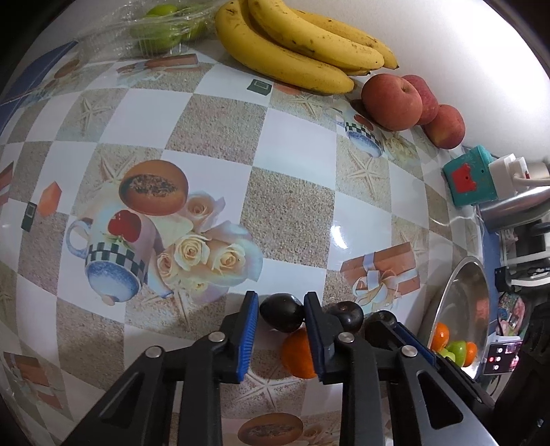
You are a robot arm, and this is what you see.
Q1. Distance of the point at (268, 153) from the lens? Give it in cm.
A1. It's 14.4 centimeters away.

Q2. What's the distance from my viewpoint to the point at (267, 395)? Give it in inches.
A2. I'd say 4.7 inches.

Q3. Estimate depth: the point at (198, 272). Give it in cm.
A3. 12.1 centimeters from the camera.

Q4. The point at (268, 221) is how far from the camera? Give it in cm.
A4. It's about 13.8 centimeters away.

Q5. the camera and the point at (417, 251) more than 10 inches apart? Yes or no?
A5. no

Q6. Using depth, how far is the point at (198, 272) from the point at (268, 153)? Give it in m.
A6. About 0.096 meters apart.

